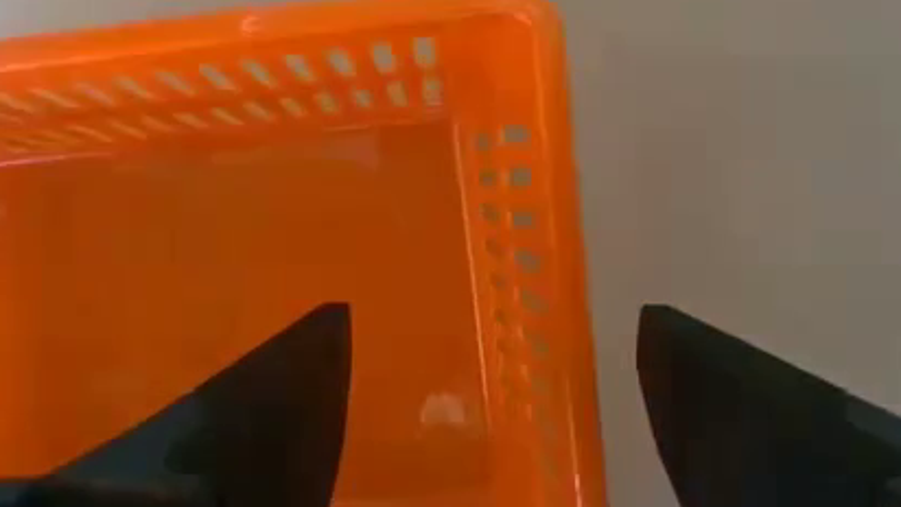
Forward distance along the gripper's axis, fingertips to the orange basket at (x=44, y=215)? 45 mm
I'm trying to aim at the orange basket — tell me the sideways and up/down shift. Left by 93 mm, then up by 3 mm
